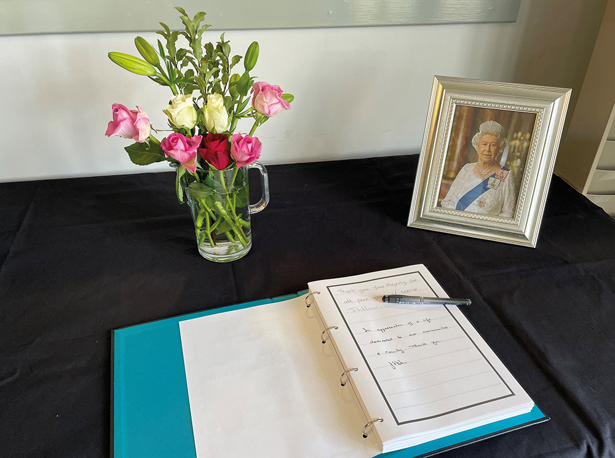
camera to the glass pitcher vase at (224, 210) distance pls
I need it in cm.
104.4 cm.
camera to the black pen at (424, 300) distance pls
I need it in cm.
98.9 cm.
camera to the framed photograph of the queen at (488, 159) distance pls
I need it in cm.
113.9 cm.
camera to the portrait of elderly woman at (486, 160) distance pls
I need it in cm.
114.1 cm.
camera to the point at (472, 233) distance pls
I need it in cm.
117.6 cm.
camera to the flower arrangement at (201, 125) distance pls
I need it in cm.
96.5 cm.
Estimate how far from the lens the white page at (414, 355) is. I need it in cm.
90.9 cm.
